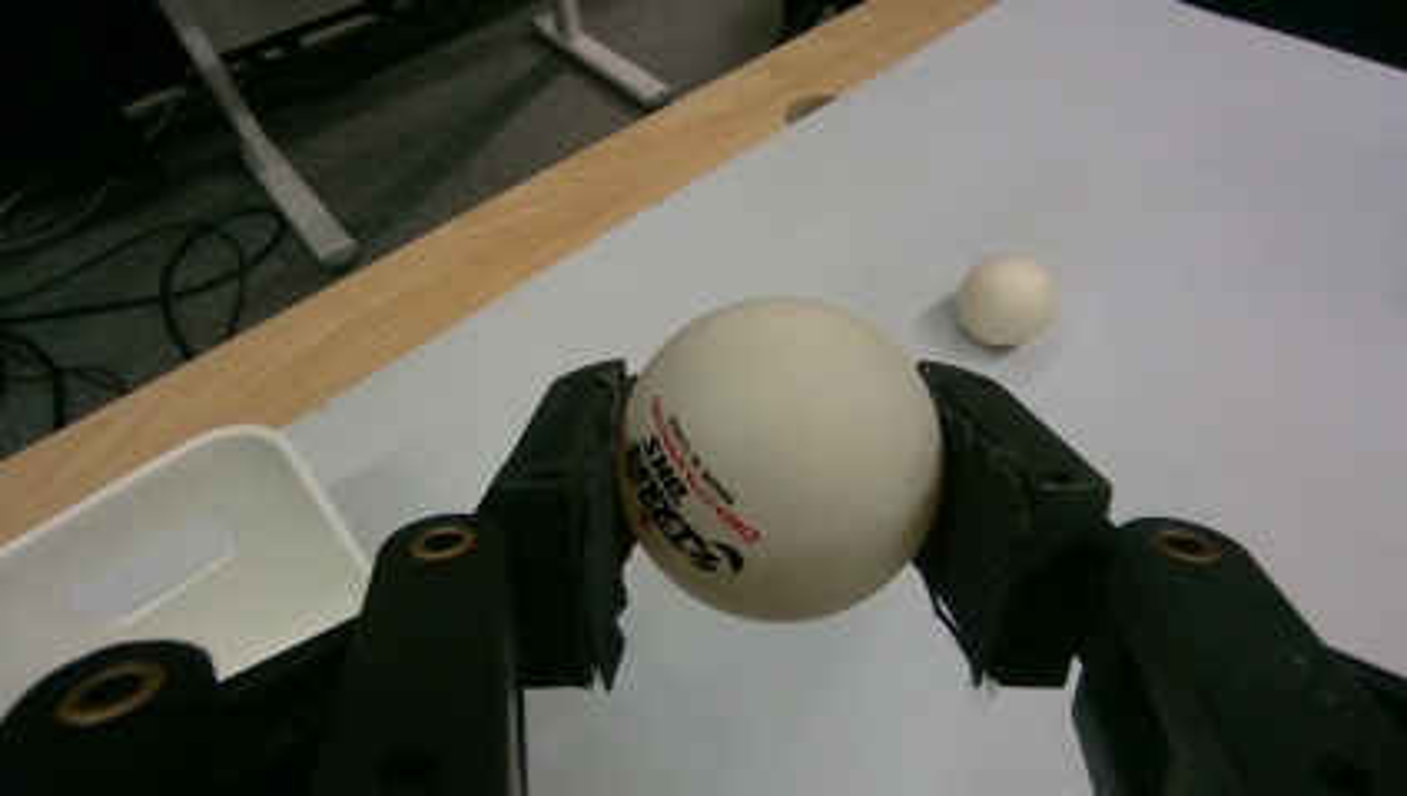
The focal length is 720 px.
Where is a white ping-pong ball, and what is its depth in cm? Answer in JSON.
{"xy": [778, 422], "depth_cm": 8.0}
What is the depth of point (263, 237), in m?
1.393
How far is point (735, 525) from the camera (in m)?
0.081
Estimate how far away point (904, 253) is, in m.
0.359
